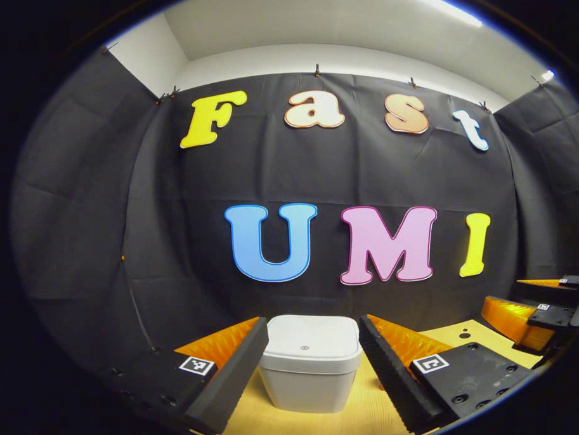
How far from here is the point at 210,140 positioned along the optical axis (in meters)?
0.73

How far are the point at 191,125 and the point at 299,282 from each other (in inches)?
34.14

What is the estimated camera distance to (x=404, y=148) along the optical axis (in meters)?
0.66

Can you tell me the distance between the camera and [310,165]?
27.13 inches

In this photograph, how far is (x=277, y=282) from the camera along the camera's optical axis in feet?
2.30

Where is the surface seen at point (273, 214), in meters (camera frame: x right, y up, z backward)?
(-0.057, 0.010, -0.692)

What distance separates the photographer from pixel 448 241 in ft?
1.99

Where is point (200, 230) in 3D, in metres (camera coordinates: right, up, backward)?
(-0.344, -0.051, -0.724)

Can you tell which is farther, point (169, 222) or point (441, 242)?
point (169, 222)

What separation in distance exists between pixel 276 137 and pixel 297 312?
0.75m

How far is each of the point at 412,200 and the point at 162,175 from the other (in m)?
1.01

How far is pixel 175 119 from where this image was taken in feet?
2.49

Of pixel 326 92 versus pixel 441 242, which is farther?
pixel 326 92

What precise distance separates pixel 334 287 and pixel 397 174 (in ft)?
1.73

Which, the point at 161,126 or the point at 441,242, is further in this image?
the point at 161,126

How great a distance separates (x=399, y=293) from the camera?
2.079 ft

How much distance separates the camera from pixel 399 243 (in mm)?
633

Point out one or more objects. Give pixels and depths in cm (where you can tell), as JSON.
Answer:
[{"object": "light wooden table", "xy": [351, 422]}, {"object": "white desktop bin", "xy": [310, 371], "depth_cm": 24.1}]
